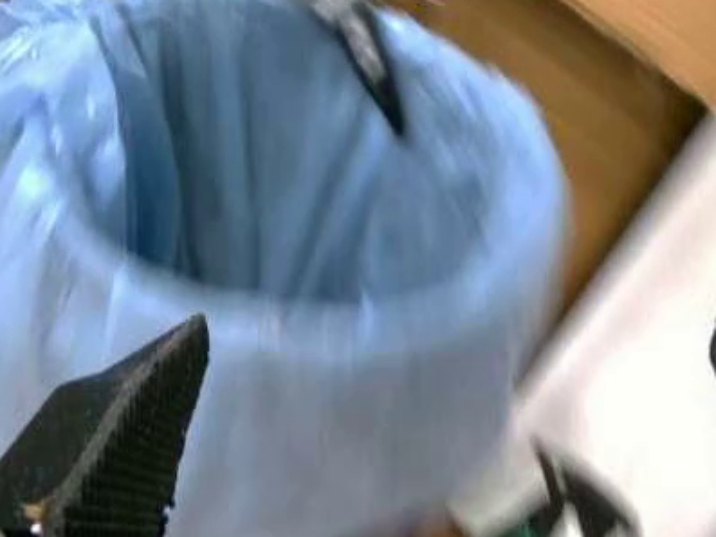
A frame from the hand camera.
The spot at pixel (624,280) or the spot at pixel (569,65): which one is nearer the camera?
A) the spot at pixel (624,280)
B) the spot at pixel (569,65)
A) the spot at pixel (624,280)

i need the depth for the spot at pixel (532,67)
A) 610 millimetres
B) 942 millimetres
A) 610 millimetres

What's the depth of the spot at pixel (697,357) in this frame?
A) 238 millimetres
B) 918 millimetres
C) 467 millimetres
C) 467 millimetres

How distant is the spot at pixel (624,280) from the spot at pixel (457,2)?
A) 262 millimetres
B) 142 millimetres
A) 262 millimetres

Would you say the spot at pixel (457,2) sits under 300 millimetres away from the camera?
A) No
B) Yes
A) No

Along the viewing direction, how far away is the spot at pixel (541,24)?
A) 161 millimetres
B) 248 millimetres
C) 382 millimetres
D) 589 millimetres
D) 589 millimetres

How far is the spot at pixel (569,65) to the spot at pixel (541,24)?
A) 63 millimetres
B) 31 millimetres
C) 45 millimetres
D) 90 millimetres
C) 45 millimetres

What's the length of the vector from the spot at pixel (590,186) to the spot at pixel (697,357)?
A) 226 millimetres
B) 108 millimetres
A) 226 millimetres

